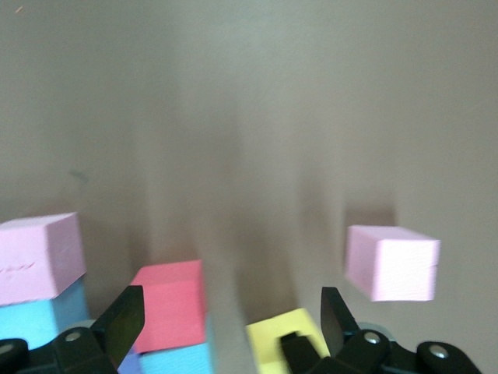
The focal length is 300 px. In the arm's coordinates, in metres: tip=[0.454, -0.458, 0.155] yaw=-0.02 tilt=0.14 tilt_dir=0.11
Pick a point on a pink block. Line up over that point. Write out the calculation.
Pink block: at (391, 261)
Where the gripper would land: (221, 238)
Offset right in the image ≈ 0.158 m
Offset up in the image ≈ -0.016 m
Image right, in the arm's axes = (cos(yaw), sin(yaw)) = (cos(-0.02), sin(-0.02)) = (1.000, -0.020)
Image up, in the arm's axes = (-sin(yaw), cos(yaw)) = (0.020, 1.000)
Move = offset right × image right + offset up × image up = 0.158 × (1.000, -0.020) + (-0.016) × (0.020, 1.000) = (0.158, -0.019) m
Target = tip + move = (0.454, -0.458) + (0.158, -0.019) = (0.612, -0.477) m
Distance to move = √(0.158² + (-0.019)²) = 0.159 m
Lined up before the move (within 0.02 m)? 0.159 ≥ 0.02, so no
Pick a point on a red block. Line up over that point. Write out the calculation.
Red block: at (173, 286)
Where the gripper would land: (221, 238)
Offset right in the image ≈ -0.044 m
Offset up in the image ≈ -0.025 m
Image right, in the arm's axes = (cos(yaw), sin(yaw)) = (cos(-0.02), sin(-0.02)) = (1.000, -0.020)
Image up, in the arm's axes = (-sin(yaw), cos(yaw)) = (0.020, 1.000)
Move = offset right × image right + offset up × image up = -0.044 × (1.000, -0.020) + (-0.025) × (0.020, 1.000) = (-0.044, -0.024) m
Target = tip + move = (0.454, -0.458) + (-0.044, -0.024) = (0.410, -0.482) m
Distance to move = √((-0.044)² + (-0.024)²) = 0.050 m
Lined up before the move (within 0.02 m)? 0.050 ≥ 0.02, so no
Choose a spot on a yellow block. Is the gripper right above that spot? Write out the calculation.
Yellow block: at (265, 333)
Where the gripper would land: (221, 238)
Offset right in the image ≈ 0.041 m
Offset up in the image ≈ -0.093 m
Image right, in the arm's axes = (cos(yaw), sin(yaw)) = (cos(-0.02), sin(-0.02)) = (1.000, -0.020)
Image up, in the arm's axes = (-sin(yaw), cos(yaw)) = (0.020, 1.000)
Move = offset right × image right + offset up × image up = 0.041 × (1.000, -0.020) + (-0.093) × (0.020, 1.000) = (0.039, -0.094) m
Target = tip + move = (0.454, -0.458) + (0.039, -0.094) = (0.493, -0.552) m
Distance to move = √(0.039² + (-0.094)²) = 0.102 m
Lined up (within 0.02 m)? 0.102 ≥ 0.02, so no
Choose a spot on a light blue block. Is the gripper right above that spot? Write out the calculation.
Light blue block: at (33, 321)
Where the gripper would land: (221, 238)
Offset right in the image ≈ -0.161 m
Offset up in the image ≈ -0.051 m
Image right, in the arm's axes = (cos(yaw), sin(yaw)) = (cos(-0.02), sin(-0.02)) = (1.000, -0.020)
Image up, in the arm's axes = (-sin(yaw), cos(yaw)) = (0.020, 1.000)
Move = offset right × image right + offset up × image up = -0.161 × (1.000, -0.020) + (-0.051) × (0.020, 1.000) = (-0.162, -0.048) m
Target = tip + move = (0.454, -0.458) + (-0.162, -0.048) = (0.292, -0.506) m
Distance to move = √((-0.162)² + (-0.048)²) = 0.169 m
Lined up (within 0.02 m)? 0.169 ≥ 0.02, so no
